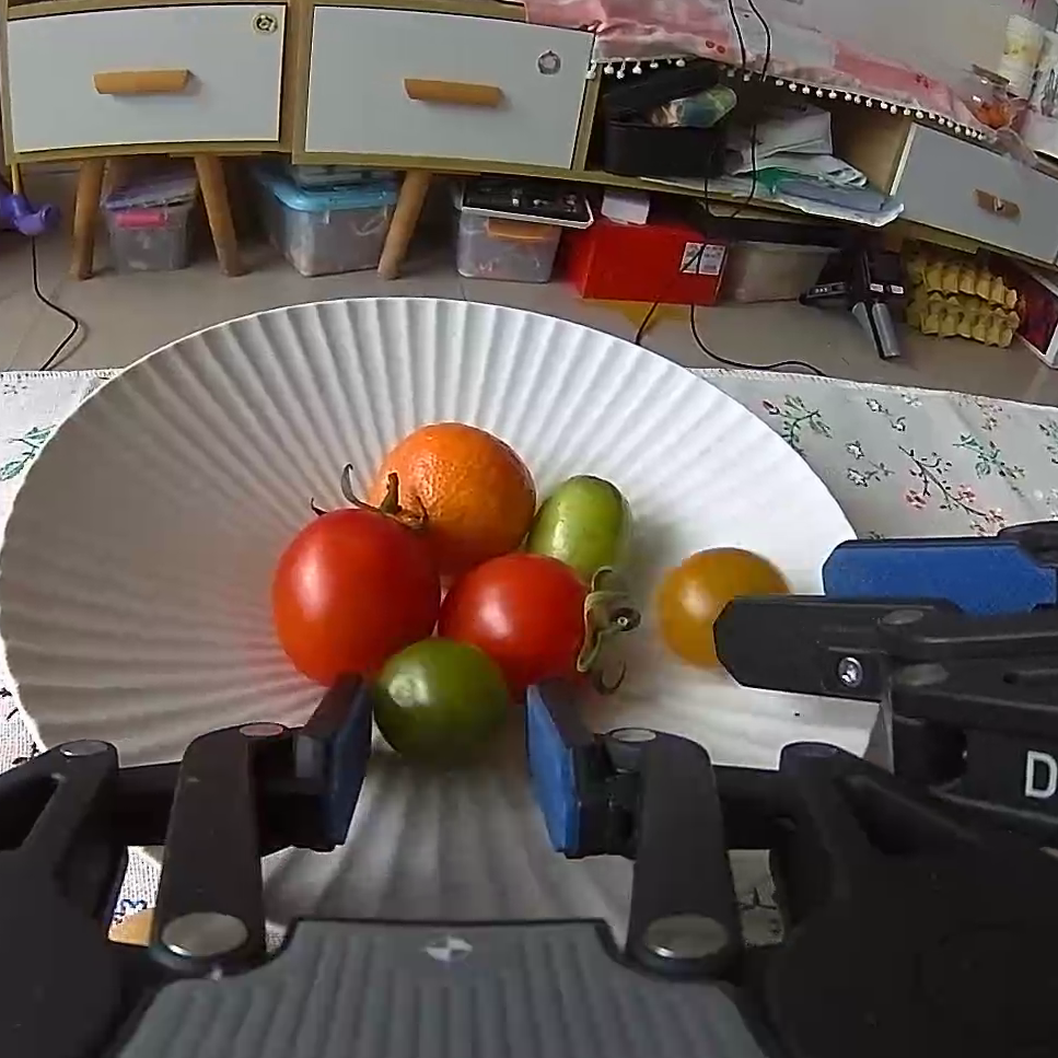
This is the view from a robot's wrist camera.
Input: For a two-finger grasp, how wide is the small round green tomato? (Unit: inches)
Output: Roughly 1.0 inches.
